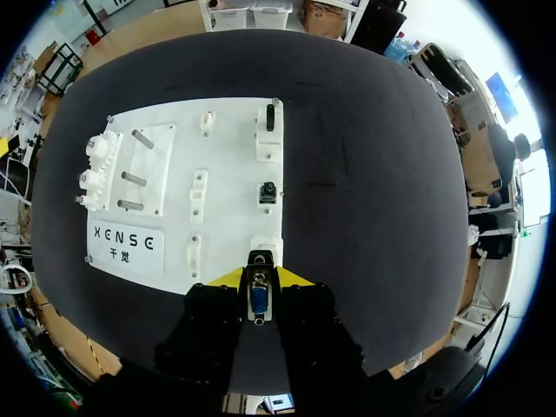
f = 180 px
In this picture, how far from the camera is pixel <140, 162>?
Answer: Estimated at 19.3 cm.
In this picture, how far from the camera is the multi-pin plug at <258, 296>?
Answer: Estimated at 9.6 cm.
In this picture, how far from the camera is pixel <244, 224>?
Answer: Estimated at 19.6 cm.
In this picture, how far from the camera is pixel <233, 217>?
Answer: Estimated at 19.7 cm.
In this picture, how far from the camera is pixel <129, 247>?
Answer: Estimated at 18.2 cm.
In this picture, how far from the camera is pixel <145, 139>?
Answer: Estimated at 17.5 cm.
